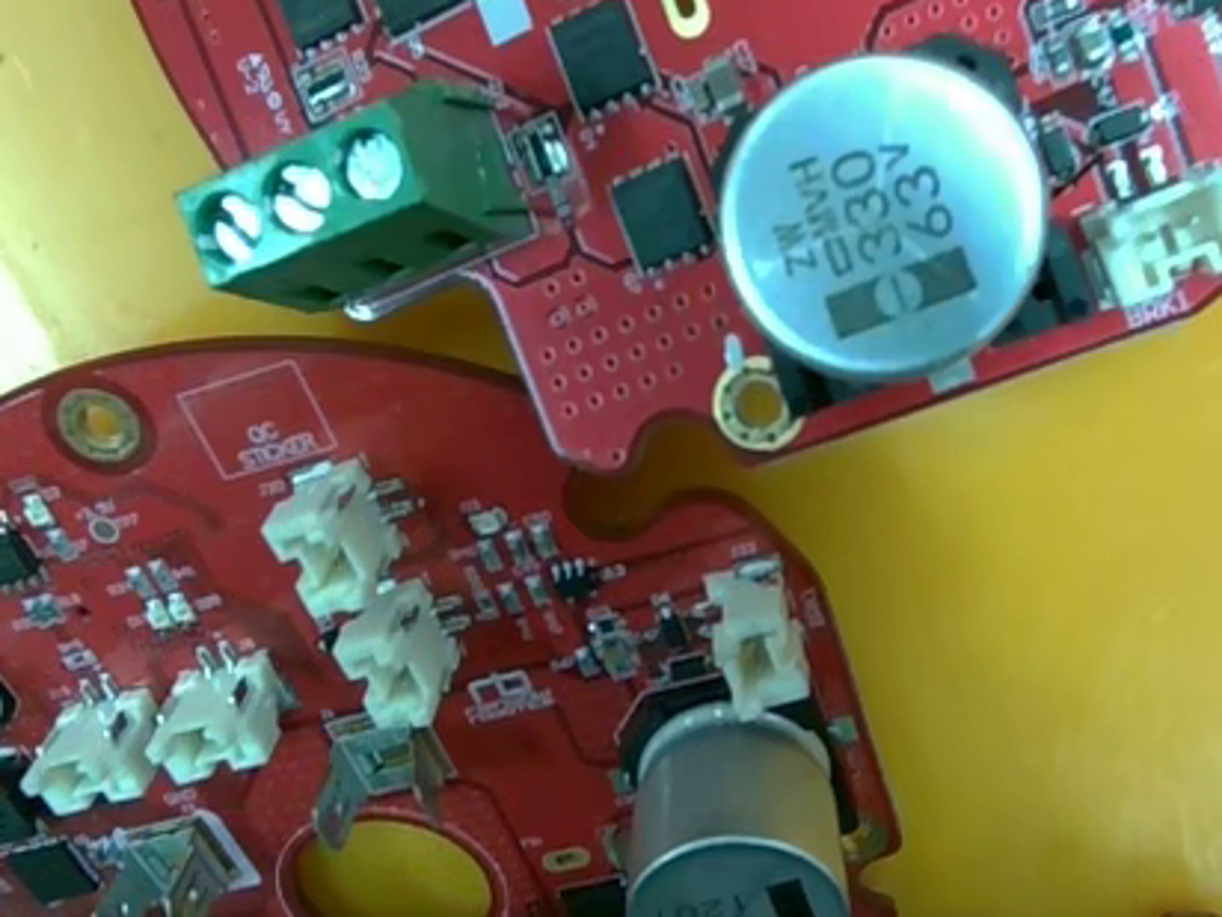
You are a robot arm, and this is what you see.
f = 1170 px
Physically, the green block at (x=413, y=182) is about 2 cm in length.
